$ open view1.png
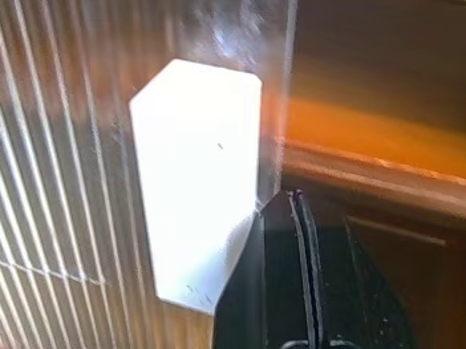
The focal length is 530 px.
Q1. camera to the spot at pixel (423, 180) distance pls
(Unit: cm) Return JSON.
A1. {"estimate_cm": 11.0}

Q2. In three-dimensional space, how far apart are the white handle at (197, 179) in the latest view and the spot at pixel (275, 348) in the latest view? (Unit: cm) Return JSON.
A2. {"estimate_cm": 4.2}

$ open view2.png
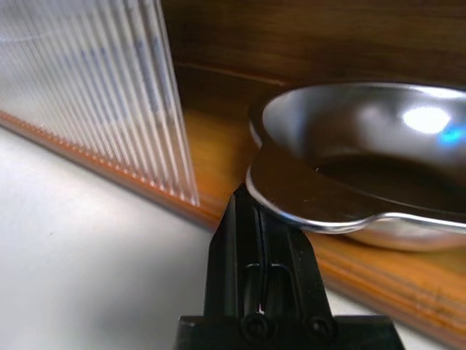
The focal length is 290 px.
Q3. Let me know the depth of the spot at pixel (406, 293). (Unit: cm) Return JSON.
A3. {"estimate_cm": 10.5}

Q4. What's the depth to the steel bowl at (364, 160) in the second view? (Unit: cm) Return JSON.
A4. {"estimate_cm": 18.3}

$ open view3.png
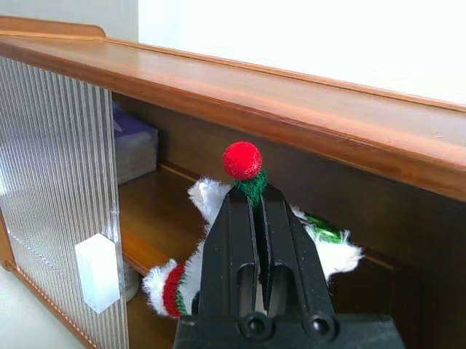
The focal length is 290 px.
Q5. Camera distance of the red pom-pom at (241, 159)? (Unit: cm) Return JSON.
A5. {"estimate_cm": 10.2}

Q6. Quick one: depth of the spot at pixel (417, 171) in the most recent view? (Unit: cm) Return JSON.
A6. {"estimate_cm": 9.7}

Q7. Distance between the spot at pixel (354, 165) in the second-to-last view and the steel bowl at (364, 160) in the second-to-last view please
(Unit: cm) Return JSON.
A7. {"estimate_cm": 0.7}

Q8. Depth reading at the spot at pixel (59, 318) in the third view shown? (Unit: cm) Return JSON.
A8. {"estimate_cm": 34.1}

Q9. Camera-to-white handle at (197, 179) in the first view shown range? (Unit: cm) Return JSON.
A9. {"estimate_cm": 10.3}

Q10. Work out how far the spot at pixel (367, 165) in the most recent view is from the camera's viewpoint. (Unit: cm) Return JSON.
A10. {"estimate_cm": 10.2}

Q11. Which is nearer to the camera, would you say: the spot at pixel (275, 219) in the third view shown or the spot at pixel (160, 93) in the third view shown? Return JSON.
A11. {"estimate": "spot at pixel (275, 219) in the third view shown"}

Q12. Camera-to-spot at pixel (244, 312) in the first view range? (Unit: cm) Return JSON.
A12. {"estimate_cm": 7.5}

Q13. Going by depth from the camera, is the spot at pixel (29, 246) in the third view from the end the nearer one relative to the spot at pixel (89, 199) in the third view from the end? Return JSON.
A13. {"estimate": false}

